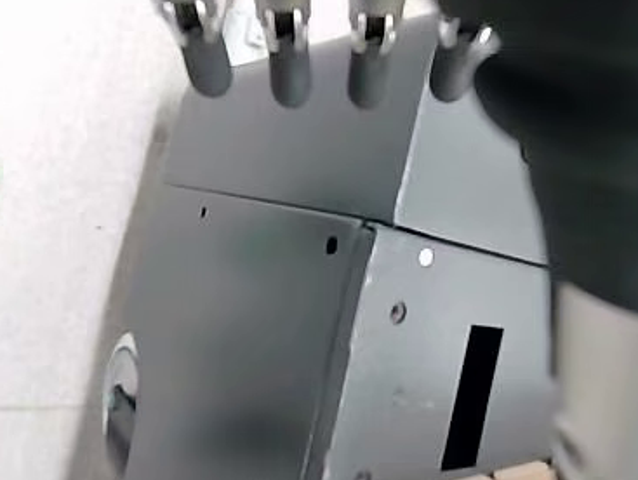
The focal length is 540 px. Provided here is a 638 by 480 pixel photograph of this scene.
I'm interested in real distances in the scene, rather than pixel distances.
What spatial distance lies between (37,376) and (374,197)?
0.477 m

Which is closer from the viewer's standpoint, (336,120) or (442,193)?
(442,193)

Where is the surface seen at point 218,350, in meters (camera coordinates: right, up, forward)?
(-0.069, -0.076, 0.376)

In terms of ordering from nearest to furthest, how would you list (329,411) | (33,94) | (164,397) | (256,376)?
(329,411) → (256,376) → (164,397) → (33,94)

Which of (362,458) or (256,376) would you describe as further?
(256,376)

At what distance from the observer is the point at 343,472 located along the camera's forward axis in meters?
0.260

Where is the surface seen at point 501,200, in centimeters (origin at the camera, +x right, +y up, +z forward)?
(10.8, 2.3, 31.6)

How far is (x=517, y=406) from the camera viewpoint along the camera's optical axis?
0.339m

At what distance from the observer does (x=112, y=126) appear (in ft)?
2.019

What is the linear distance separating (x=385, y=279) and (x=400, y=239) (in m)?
0.022

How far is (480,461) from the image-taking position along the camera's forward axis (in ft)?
1.041

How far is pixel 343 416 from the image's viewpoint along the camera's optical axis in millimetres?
258

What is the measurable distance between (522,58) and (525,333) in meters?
0.313

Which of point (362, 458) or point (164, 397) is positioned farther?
point (164, 397)

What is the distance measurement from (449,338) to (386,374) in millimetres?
49

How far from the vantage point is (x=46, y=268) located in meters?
0.587

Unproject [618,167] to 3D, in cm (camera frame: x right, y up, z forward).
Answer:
(3.1, 0.8, 5.6)

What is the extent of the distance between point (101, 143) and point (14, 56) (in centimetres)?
11.0

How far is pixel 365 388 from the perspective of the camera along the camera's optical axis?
0.871ft

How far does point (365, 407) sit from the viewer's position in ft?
0.871

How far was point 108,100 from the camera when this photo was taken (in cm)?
61.2

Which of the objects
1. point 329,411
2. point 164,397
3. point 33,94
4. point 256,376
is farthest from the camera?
point 33,94

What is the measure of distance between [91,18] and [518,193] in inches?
19.50
